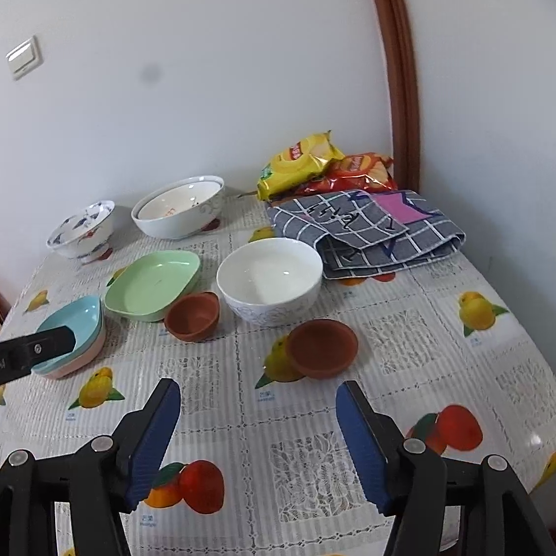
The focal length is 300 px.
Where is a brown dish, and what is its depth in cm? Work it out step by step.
Pixel: (321, 346)
Endpoints: (286, 352), (358, 344)
Span in the image = sqrt((358 - 286)^2 + (352 - 344)^2) = 72 px
Physical span: about 7.2 cm
Distance = focal length * physical span / span in the image = 300 * 7.2 / 72 = 30.0 cm
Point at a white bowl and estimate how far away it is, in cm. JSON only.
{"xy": [270, 280], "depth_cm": 39.1}
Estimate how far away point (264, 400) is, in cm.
29.2
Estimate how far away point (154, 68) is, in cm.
46.0
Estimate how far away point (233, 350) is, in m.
0.35
